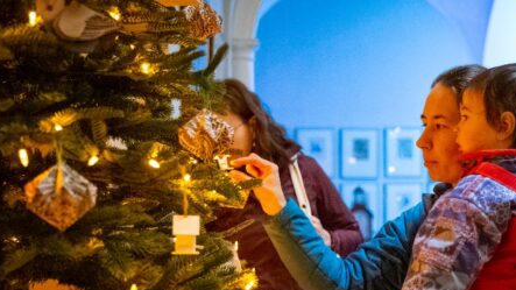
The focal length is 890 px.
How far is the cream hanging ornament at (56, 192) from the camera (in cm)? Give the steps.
Endpoints: (37, 217), (81, 174)
Actual size ≈ 9.1 cm
Size in pixels = √((81 - 37)² + (217 - 174)²) = 62 px
Distance from the camera = focal length × actual size / size in pixels = 890 × 9.1 / 62 = 130.6 cm
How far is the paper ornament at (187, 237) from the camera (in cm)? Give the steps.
Endpoints: (186, 215), (186, 255)
Actual size ≈ 7.0 cm
Size in pixels = 255 - 215 = 40 px
Distance from the camera = focal length × actual size / size in pixels = 890 × 7.0 / 40 = 155.8 cm
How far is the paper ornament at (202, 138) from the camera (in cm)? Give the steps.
Endpoints: (186, 120), (227, 153)
Actual size ≈ 10.1 cm
Size in pixels = √((227 - 186)² + (153 - 120)²) = 53 px
Distance from the camera = focal length × actual size / size in pixels = 890 × 10.1 / 53 = 169.6 cm
